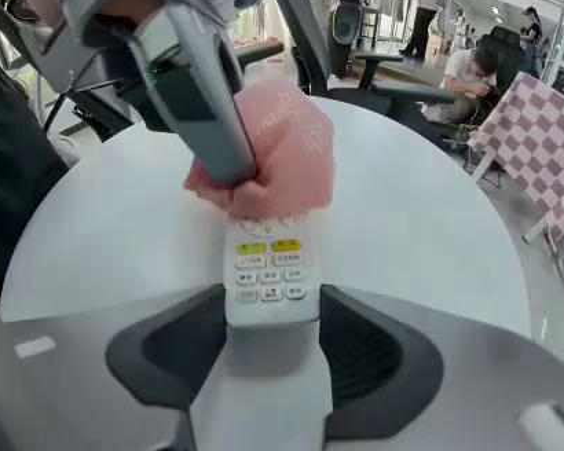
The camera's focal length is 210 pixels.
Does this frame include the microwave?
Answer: No
Give a pixel on a remote control, and its distance along the optical axis in metres. It may not be in the frame, in which case answer "NOT_FOUND".
Answer: (267, 271), 0.106 m
